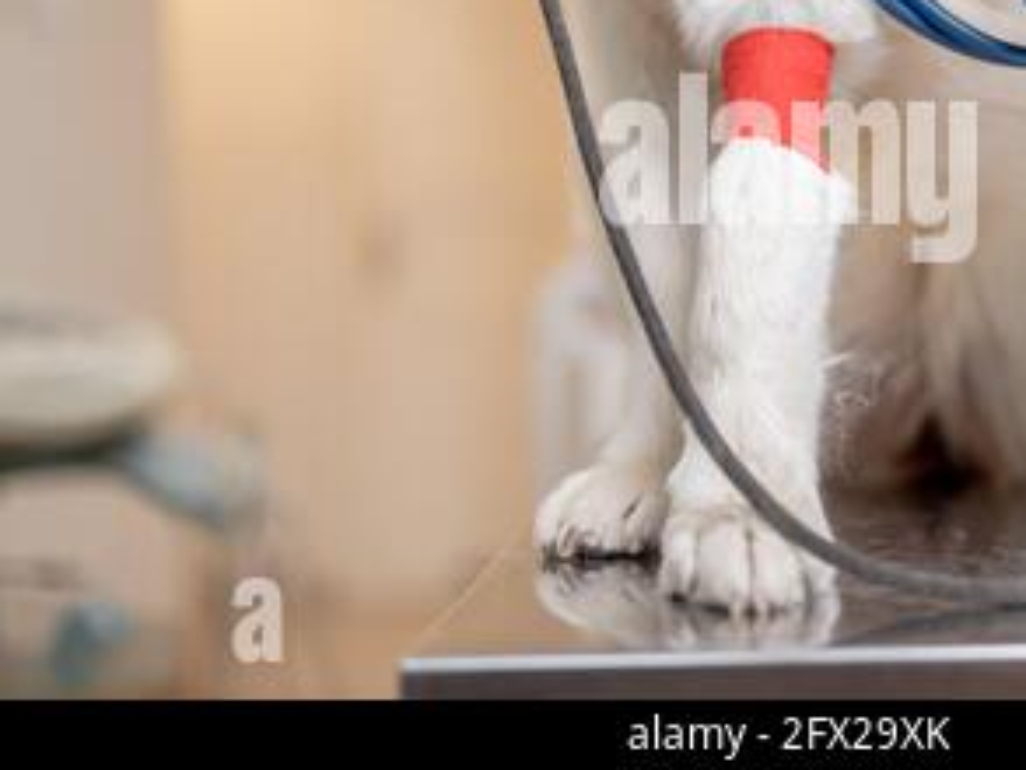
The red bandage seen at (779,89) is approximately 0.05 m in width.
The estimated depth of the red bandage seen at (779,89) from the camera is 1.35 m.
